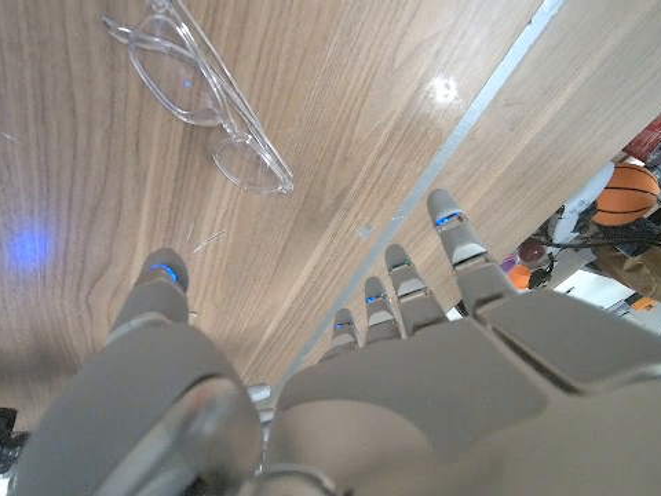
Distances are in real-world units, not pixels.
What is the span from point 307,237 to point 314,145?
9.7cm

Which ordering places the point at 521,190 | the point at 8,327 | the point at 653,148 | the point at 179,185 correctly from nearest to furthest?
the point at 179,185
the point at 8,327
the point at 521,190
the point at 653,148

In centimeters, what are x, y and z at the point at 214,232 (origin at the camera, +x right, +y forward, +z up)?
(-11.0, 27.9, 1.3)

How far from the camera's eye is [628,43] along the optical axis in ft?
1.03

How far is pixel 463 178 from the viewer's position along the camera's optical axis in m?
0.36

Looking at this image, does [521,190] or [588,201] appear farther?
[588,201]

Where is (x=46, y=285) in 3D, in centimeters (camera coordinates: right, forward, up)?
(-25.3, 24.9, -3.1)

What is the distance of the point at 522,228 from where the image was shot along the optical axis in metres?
0.47

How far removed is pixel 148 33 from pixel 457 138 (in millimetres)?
268

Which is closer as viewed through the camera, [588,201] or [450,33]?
[450,33]

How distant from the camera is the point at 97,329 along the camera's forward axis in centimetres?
30.3

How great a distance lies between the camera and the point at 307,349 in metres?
0.49

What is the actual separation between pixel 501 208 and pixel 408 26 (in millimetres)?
274

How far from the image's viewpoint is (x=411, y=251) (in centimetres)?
41.2

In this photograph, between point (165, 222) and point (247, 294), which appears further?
point (247, 294)

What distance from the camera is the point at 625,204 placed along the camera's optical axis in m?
0.63

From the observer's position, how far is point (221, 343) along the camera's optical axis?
1.303 feet

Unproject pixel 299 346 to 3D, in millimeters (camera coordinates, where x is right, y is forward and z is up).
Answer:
(-51, 479, -145)

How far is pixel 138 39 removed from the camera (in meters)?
0.17

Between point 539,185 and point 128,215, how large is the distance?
46.5 cm

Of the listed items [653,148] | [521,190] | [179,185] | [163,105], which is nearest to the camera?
[163,105]

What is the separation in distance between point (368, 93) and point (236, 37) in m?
0.10

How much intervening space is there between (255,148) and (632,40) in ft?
1.18
